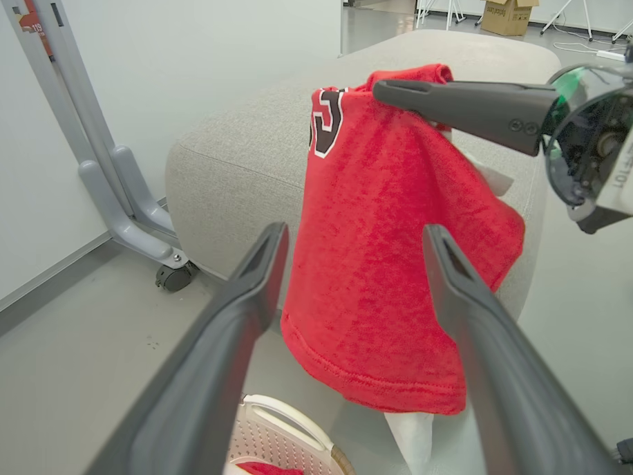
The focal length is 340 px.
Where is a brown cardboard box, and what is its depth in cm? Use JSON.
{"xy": [513, 2], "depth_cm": 293.1}
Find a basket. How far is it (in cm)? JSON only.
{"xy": [279, 439], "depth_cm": 39.0}
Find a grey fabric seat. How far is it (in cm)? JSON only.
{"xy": [236, 161], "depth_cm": 46.0}
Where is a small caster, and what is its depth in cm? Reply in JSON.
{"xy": [171, 278], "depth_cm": 67.2}
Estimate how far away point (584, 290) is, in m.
0.724
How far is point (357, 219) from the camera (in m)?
0.178
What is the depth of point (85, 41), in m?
0.570
